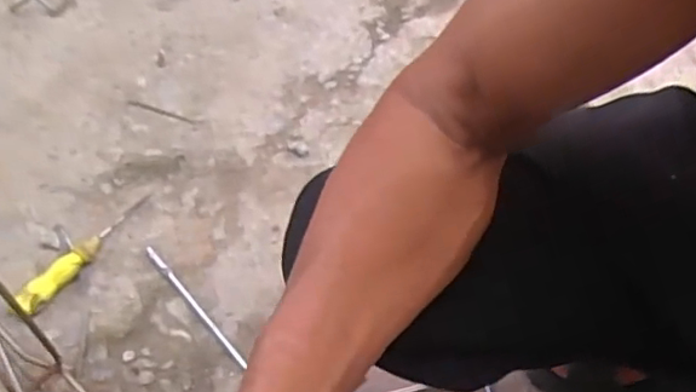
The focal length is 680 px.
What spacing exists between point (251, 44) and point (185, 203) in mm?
318

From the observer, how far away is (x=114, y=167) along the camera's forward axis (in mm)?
932

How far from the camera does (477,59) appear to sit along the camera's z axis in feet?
1.094

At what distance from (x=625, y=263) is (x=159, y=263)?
56.6cm

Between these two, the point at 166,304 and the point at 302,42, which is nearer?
the point at 166,304

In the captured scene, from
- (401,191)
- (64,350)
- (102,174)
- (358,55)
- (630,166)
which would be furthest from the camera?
(358,55)

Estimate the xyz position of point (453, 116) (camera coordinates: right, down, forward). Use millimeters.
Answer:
(56, -42, 361)

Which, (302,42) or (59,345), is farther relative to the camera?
(302,42)

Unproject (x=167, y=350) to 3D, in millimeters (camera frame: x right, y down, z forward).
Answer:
(-200, 173, 772)

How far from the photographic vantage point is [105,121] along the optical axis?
0.998 meters

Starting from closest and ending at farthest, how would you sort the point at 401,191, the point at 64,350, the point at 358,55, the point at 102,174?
1. the point at 401,191
2. the point at 64,350
3. the point at 102,174
4. the point at 358,55

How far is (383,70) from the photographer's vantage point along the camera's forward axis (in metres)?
1.012

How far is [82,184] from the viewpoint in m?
0.924

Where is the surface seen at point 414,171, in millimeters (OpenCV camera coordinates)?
(36, -13, 367)

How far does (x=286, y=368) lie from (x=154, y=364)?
0.472 metres

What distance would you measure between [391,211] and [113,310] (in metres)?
0.548

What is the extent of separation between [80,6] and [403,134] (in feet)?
3.066

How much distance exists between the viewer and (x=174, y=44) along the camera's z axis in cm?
109.3

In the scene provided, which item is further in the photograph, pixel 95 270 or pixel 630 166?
pixel 95 270

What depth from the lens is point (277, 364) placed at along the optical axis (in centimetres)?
34.2

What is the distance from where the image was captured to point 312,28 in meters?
1.105

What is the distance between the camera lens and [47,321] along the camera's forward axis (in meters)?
0.796

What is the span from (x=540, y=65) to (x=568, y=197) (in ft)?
0.500
